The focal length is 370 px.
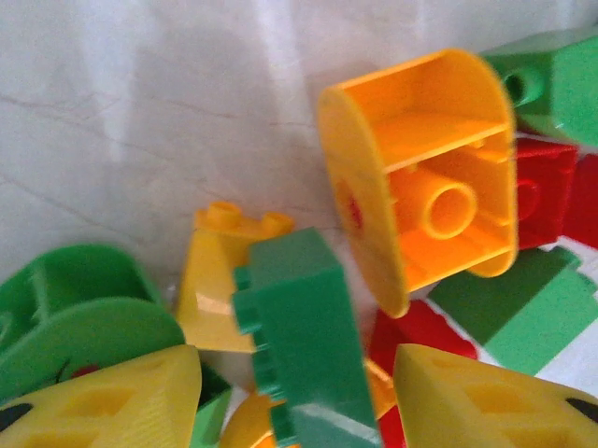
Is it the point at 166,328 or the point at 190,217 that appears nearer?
the point at 166,328

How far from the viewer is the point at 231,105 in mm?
101

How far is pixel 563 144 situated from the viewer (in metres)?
0.107

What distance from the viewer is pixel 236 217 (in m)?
0.102

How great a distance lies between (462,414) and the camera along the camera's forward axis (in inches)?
2.31

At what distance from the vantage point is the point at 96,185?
10.0 centimetres

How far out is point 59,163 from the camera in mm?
95

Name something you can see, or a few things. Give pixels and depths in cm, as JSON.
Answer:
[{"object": "green brick", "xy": [304, 336], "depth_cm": 7.4}]

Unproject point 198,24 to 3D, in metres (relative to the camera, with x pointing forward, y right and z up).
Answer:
(0.092, -0.024, 0.051)

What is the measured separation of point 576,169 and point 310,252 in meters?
0.099

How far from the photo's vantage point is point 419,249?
8.8 cm

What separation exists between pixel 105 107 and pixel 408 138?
7.6cm

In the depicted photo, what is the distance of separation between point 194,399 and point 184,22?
9.3 cm

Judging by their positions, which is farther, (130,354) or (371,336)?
(371,336)

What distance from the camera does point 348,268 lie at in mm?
130

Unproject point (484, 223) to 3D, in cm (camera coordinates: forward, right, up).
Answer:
(8.9, 4.6, 0.0)
